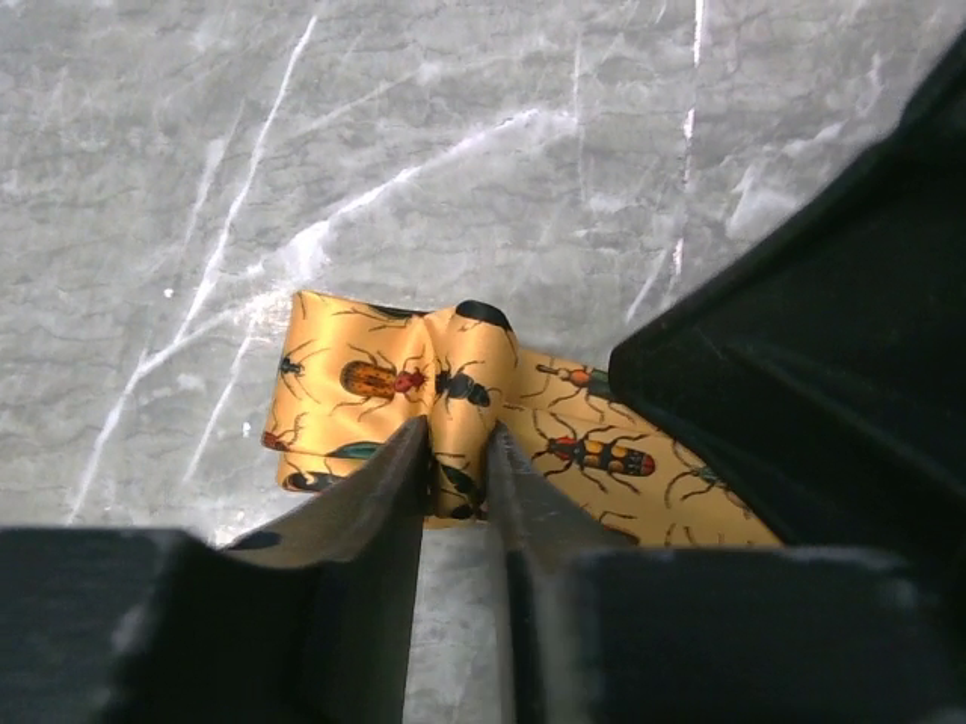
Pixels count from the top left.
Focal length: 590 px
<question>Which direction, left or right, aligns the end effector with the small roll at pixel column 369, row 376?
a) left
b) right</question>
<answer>a</answer>
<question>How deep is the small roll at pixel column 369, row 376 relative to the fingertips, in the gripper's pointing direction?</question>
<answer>1.2 cm.</answer>
